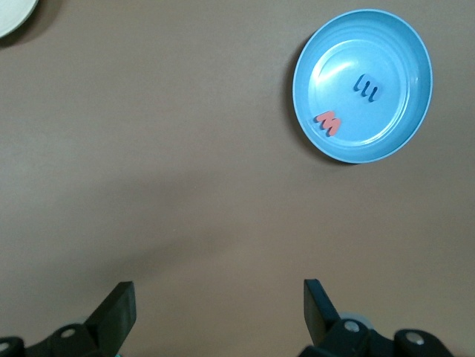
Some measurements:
Lateral shift needed to align the end effector with the blue plate at (401, 134)?
right by 24.4 cm
Gripper-to-cream plate at (13, 19) alignment offset, please.
left by 25.1 cm, up by 22.5 cm
What's the range from the camera to the blue plate at (401, 134)?
40.7 cm
Can you tell how far the cream plate at (13, 19) is from the camera?
33.4 cm
